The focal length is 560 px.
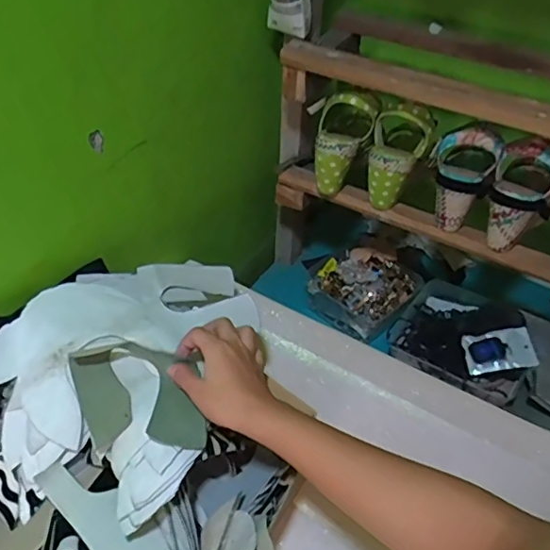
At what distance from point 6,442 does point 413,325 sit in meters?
0.621

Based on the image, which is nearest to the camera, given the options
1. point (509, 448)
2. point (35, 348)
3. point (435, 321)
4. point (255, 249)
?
point (35, 348)

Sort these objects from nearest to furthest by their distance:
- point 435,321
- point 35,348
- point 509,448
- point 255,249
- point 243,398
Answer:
point 243,398 → point 35,348 → point 509,448 → point 435,321 → point 255,249

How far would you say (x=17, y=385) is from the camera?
0.553m

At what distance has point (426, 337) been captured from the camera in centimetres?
89.5

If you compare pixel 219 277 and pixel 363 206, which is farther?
pixel 363 206

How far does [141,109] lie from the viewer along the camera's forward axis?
68.6cm

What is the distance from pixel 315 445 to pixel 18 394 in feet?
1.011

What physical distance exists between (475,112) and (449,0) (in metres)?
0.445

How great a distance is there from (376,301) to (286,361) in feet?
0.885

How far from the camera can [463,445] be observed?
676 mm

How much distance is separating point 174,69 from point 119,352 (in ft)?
1.224

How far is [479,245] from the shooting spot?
773mm

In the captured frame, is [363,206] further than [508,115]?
Yes

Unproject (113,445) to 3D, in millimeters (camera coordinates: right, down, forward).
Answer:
(-146, 154, 499)

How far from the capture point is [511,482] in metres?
0.653

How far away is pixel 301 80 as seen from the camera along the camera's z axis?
78.0cm

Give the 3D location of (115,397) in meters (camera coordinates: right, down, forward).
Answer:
(-0.152, 0.117, 0.527)

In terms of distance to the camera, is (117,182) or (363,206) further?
(363,206)

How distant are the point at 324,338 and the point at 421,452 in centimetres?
18.8

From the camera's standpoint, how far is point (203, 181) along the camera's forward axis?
0.839 meters

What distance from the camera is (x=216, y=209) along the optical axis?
0.891 m

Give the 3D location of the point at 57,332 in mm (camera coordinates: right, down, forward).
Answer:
(-226, 60, 572)
